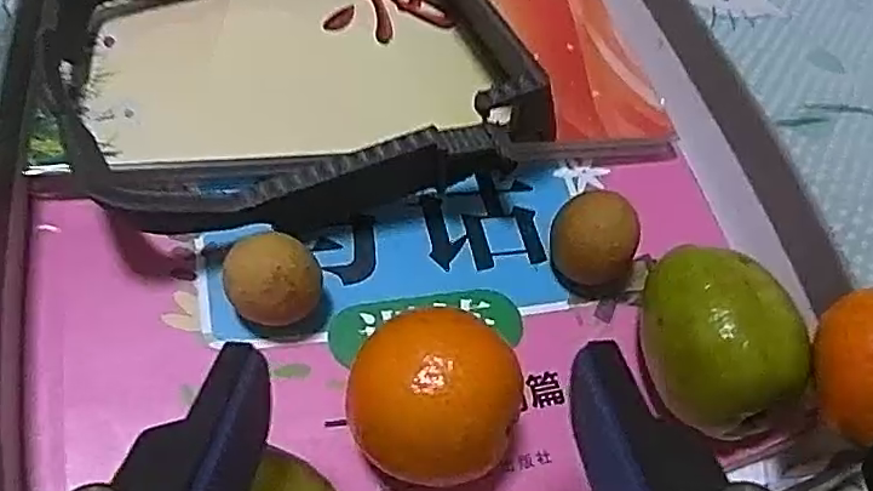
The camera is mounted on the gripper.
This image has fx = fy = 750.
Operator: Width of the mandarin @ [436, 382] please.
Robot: 36 mm
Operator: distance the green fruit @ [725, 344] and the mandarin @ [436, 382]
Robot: 74 mm
